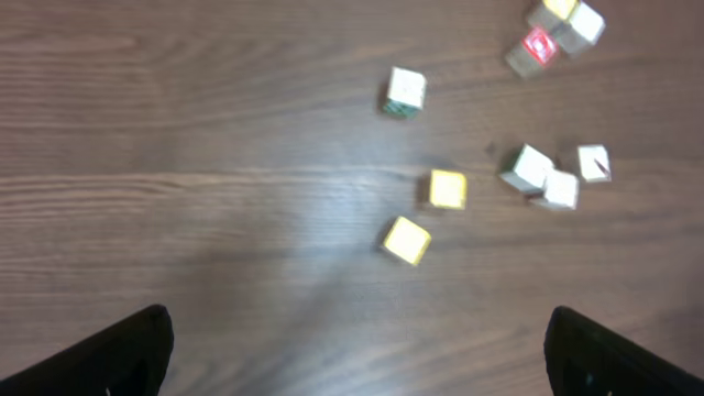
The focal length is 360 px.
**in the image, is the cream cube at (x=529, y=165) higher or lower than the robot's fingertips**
higher

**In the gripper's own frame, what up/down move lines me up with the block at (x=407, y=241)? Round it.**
9 cm down

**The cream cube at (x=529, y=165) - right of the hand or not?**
yep

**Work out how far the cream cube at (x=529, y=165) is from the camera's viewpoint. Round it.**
33 cm

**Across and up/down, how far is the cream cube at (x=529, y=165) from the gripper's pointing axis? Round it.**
16 cm right, then 4 cm down

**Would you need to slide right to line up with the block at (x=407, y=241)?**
yep

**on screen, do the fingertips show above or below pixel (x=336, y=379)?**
above

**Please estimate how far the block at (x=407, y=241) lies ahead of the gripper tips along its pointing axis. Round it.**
18 cm

